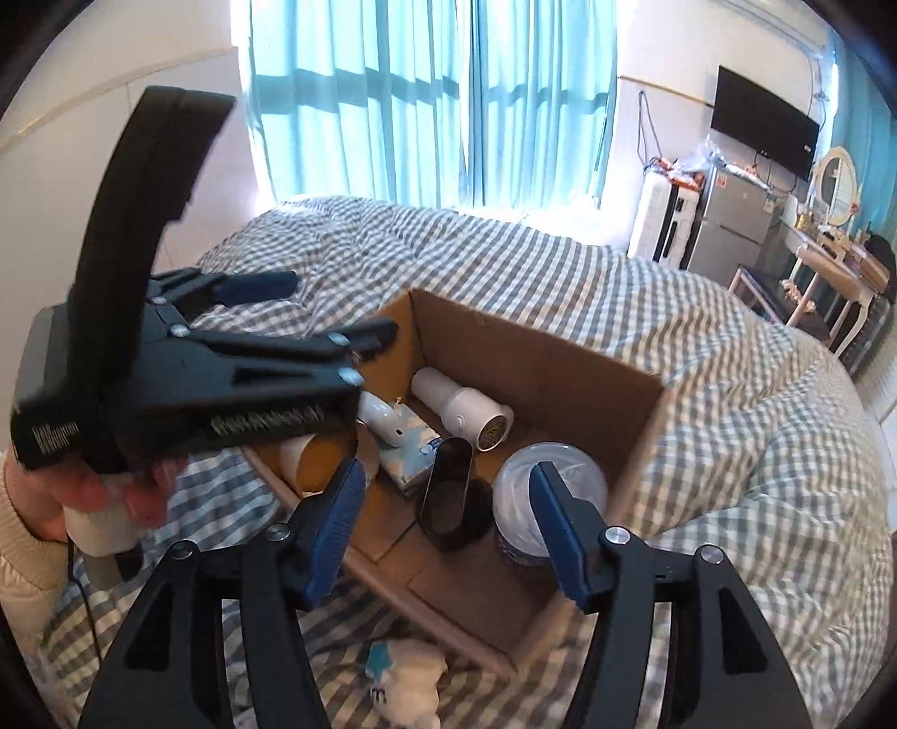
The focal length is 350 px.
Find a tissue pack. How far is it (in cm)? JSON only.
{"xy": [412, 455], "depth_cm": 26.8}
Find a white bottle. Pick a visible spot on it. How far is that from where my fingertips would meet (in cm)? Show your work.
Where the fingertips would meet: pixel (451, 471), depth ~ 12.9 cm
White bottle: pixel (462, 409), depth ~ 27.2 cm
Forward = object depth - fingertip depth = 27.2 - 12.9 = 14.3 cm
Right of the fingertips ~ 1.0 cm
Down from the fingertips ~ -1.1 cm
Total distance = sqrt(forward**2 + right**2 + down**2) = sqrt(14.3**2 + 1.0**2 + (-1.1)**2) = 14.4 cm
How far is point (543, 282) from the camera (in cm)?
44.1
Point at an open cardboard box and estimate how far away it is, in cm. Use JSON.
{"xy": [537, 353], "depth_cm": 24.1}
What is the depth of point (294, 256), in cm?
46.9
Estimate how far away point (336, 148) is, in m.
1.036
